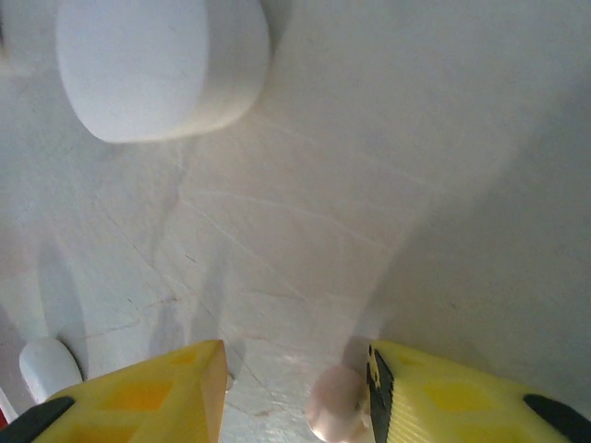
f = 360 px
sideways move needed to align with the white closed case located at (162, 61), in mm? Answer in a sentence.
To line the gripper up with the white closed case located at (162, 61), it needs to move 28 millimeters to the left.
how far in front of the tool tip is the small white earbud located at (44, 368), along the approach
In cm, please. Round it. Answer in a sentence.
The axial distance from the jaws to the small white earbud located at (44, 368) is 8 centimeters.
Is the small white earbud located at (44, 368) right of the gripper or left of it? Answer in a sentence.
With the gripper as reference, the small white earbud located at (44, 368) sits to the left.
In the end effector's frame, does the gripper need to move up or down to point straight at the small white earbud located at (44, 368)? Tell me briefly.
You'd move down.
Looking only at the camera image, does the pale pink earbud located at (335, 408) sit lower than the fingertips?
Yes.
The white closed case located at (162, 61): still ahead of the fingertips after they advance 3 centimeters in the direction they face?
No.
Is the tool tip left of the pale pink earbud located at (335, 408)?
Yes.
